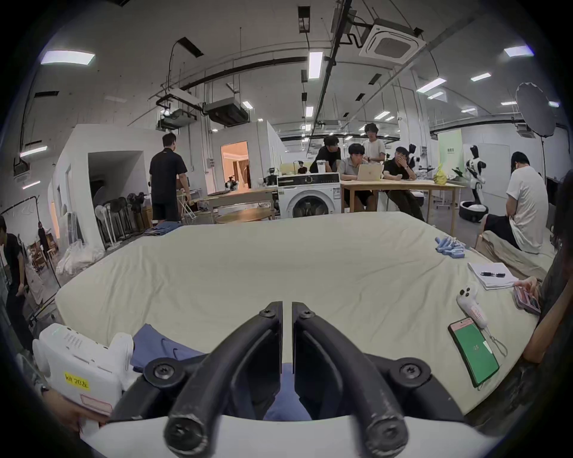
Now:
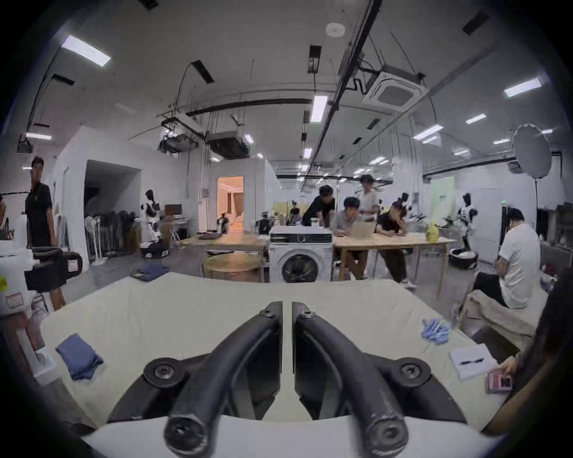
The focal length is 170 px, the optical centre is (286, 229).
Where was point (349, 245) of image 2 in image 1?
[357, 184]
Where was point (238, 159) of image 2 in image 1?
[239, 125]
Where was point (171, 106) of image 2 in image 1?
[163, 85]
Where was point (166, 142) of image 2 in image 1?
[163, 121]
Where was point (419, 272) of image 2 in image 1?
[430, 220]
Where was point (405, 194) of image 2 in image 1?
[412, 145]
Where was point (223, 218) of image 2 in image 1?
[231, 181]
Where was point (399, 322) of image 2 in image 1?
[411, 239]
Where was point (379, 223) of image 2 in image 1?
[386, 169]
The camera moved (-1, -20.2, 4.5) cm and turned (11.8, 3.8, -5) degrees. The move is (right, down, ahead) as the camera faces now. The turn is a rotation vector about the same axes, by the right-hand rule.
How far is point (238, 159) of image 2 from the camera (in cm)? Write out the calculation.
In image 1: (239, 125)
Lens distortion: too large to triangulate
Depth by eye ≈ 616.5 cm
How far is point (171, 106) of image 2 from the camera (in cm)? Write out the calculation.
In image 1: (163, 85)
Lens distortion: too large to triangulate
Depth by eye ≈ 332.5 cm
